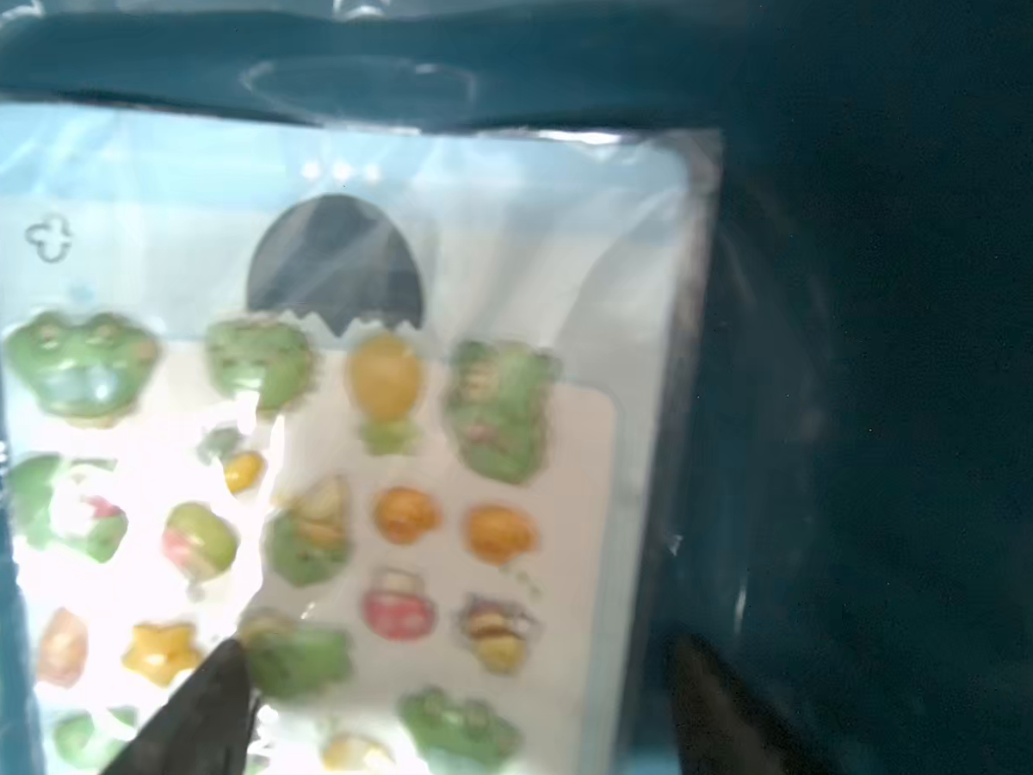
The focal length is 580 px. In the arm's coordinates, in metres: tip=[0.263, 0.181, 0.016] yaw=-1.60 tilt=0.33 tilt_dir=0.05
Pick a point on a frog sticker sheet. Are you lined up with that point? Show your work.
Frog sticker sheet: at (343, 417)
Where the gripper would land: (468, 670)
Error right in the picture: about -0.019 m
Error up in the picture: about 0.040 m
Picture right, in the arm's axes = (cos(yaw), sin(yaw)) = (cos(-1.60), sin(-1.60)) = (-0.029, -1.000)
Picture up, in the arm's axes = (-sin(yaw), cos(yaw)) = (1.000, -0.029)
Move = error right * picture right + error up * picture up = -0.019 * (-0.029, -1.000) + 0.040 * (1.000, -0.029) = (0.041, 0.018) m
New position = tip + move = (0.263, 0.181) + (0.041, 0.018) = (0.304, 0.199) m
Distance to move = sqrt(0.041^2 + 0.018^2) = 0.045 m
Lined up (within 0.02 m)? 0.045 >= 0.02, so no
